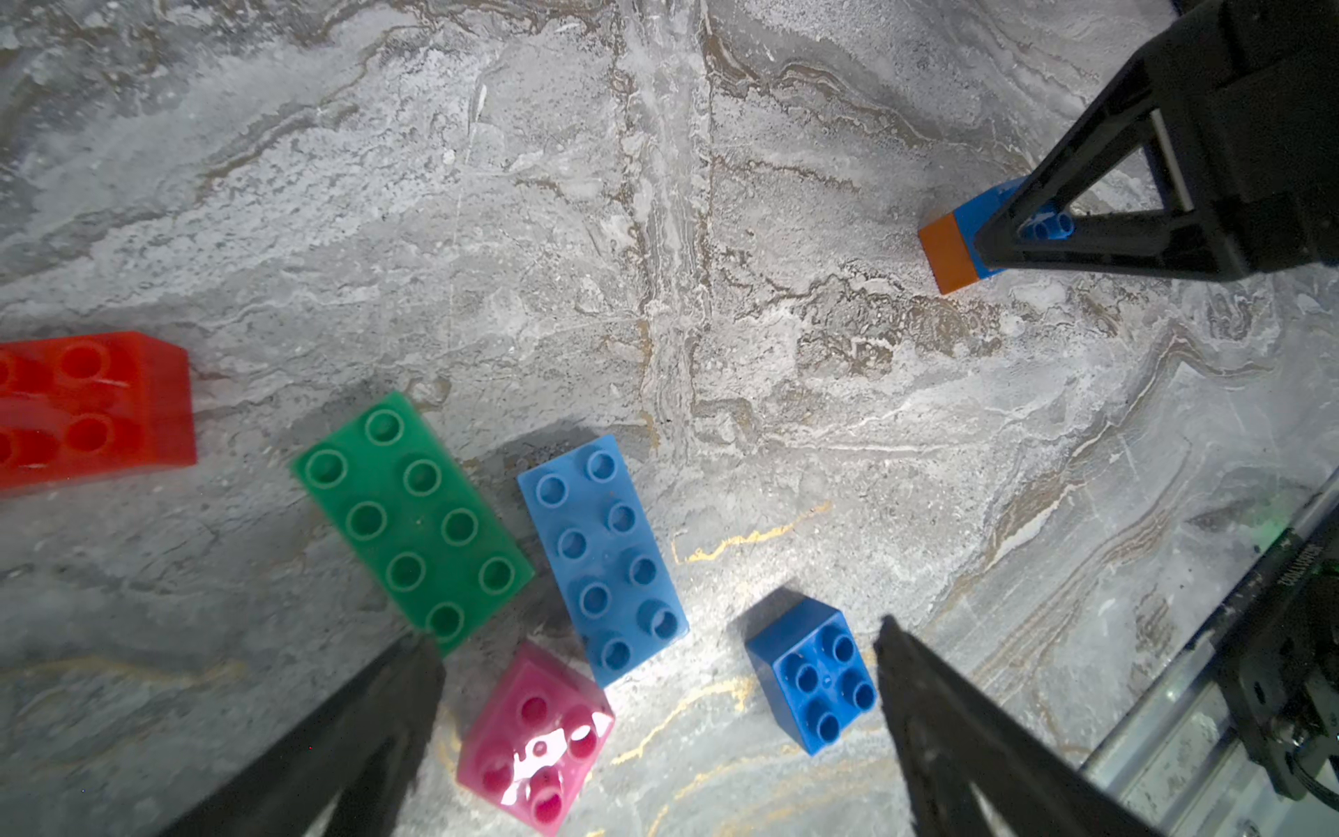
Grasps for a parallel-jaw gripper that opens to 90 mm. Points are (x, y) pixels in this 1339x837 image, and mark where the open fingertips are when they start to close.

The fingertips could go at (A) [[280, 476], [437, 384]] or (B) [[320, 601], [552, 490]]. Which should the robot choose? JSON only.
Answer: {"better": "A", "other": "blocked"}

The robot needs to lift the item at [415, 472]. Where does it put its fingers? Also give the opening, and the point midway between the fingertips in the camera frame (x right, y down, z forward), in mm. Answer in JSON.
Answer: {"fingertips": [[362, 391], [509, 630]], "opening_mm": 81, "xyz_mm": [-67, 32, 141]}

